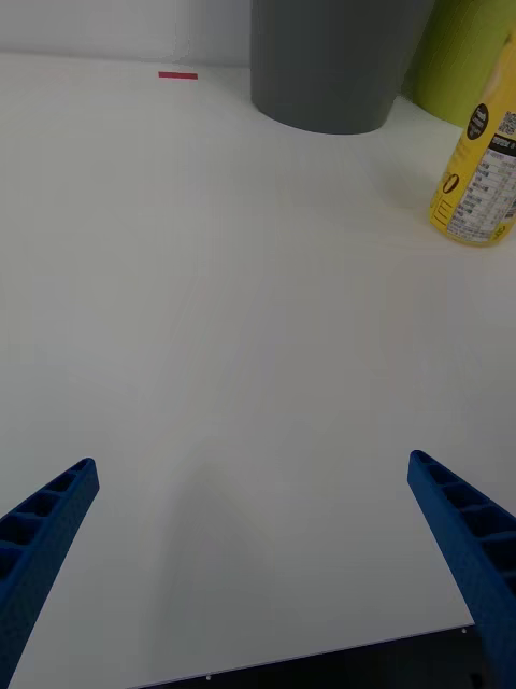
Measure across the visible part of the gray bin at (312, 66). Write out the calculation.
Actual size: about 15.4 cm
Edges: (252, 66), (406, 66)
Apparent size = 406 - 252 = 154 px
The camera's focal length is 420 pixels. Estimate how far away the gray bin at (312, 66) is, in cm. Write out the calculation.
Depth = focal length * actual size / apparent size = 420 * 15.4 / 154 = 42.0 cm
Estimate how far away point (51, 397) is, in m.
0.201
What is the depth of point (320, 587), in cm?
16.0
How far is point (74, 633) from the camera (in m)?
0.143
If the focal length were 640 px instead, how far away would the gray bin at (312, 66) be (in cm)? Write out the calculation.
Depth = focal length * actual size / apparent size = 640 * 15.4 / 154 = 64.0 cm
